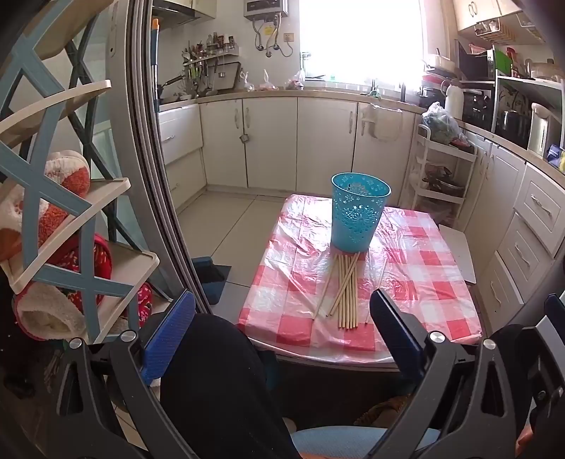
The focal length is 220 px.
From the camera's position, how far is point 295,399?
54.3cm

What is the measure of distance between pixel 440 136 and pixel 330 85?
3.454 ft

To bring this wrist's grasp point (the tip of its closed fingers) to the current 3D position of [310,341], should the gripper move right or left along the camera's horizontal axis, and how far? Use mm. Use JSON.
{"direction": "right", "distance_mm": 47}

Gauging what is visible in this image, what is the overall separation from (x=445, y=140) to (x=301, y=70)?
112.8 cm

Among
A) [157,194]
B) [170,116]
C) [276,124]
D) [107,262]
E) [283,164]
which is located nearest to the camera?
[107,262]

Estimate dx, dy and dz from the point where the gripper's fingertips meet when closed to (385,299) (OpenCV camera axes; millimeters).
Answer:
(52, 0, -36)

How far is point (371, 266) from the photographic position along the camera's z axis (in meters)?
0.453

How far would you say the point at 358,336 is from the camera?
314mm

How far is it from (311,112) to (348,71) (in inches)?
29.13

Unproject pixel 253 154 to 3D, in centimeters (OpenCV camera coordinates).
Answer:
(-18.9, -52.2, 143.5)

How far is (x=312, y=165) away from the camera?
138.5 cm

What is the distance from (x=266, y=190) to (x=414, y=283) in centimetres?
131.7

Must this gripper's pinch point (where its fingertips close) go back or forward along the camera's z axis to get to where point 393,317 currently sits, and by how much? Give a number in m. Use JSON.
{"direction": "back", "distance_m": 0.048}

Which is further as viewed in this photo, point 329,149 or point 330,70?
point 330,70

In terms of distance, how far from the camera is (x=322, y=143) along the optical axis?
1.278m

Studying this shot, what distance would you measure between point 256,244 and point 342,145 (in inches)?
31.24

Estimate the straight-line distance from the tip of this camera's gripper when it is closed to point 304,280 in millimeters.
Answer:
305

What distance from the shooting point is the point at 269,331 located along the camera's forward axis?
327mm

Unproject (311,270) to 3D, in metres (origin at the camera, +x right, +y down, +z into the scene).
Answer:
(0.064, 0.085, 0.448)

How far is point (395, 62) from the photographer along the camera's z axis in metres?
1.214

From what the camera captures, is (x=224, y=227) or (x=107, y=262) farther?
(x=224, y=227)

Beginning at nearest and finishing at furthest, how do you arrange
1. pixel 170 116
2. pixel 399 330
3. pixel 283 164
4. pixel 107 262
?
pixel 399 330
pixel 107 262
pixel 170 116
pixel 283 164

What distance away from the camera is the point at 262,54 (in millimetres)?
1400

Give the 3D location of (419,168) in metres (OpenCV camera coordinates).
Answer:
(0.784, -0.345, 1.021)

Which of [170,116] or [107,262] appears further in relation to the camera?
[170,116]

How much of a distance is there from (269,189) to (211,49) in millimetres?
1404

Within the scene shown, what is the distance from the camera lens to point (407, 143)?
3.624 ft
